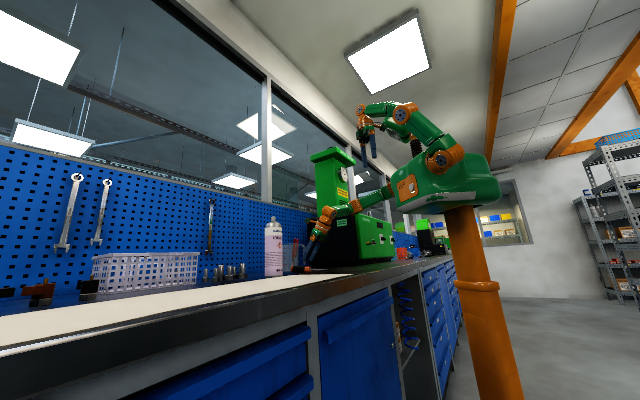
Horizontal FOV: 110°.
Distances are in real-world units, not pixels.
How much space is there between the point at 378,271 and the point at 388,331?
24.1 cm

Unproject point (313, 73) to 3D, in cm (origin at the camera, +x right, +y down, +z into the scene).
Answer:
(-6.2, -120.1, 214.7)

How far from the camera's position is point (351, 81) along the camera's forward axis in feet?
7.46

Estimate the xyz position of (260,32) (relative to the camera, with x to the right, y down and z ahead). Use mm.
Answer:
(-454, -1277, 1724)

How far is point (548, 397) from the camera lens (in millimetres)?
1461

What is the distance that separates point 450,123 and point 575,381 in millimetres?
2806

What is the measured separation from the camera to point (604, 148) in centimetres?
202.9

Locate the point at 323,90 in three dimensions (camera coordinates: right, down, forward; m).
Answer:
(0.037, -1.149, 2.372)

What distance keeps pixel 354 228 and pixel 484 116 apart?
2.89m

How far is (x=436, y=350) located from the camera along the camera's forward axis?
4.815 ft

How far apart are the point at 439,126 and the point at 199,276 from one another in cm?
341.9

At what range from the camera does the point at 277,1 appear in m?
1.53

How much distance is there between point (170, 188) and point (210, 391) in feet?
2.81

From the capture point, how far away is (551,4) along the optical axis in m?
1.66

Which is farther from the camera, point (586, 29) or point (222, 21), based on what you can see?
point (586, 29)

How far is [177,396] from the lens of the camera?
0.26 meters

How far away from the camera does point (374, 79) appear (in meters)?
2.17

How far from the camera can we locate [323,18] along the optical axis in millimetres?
1662

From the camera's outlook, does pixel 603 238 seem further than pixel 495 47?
Yes

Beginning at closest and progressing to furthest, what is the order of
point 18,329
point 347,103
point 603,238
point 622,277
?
1. point 18,329
2. point 347,103
3. point 622,277
4. point 603,238

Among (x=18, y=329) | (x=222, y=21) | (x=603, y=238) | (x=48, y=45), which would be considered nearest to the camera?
(x=18, y=329)

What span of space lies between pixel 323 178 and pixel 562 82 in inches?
116.42

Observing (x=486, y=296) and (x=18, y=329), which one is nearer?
(x=18, y=329)
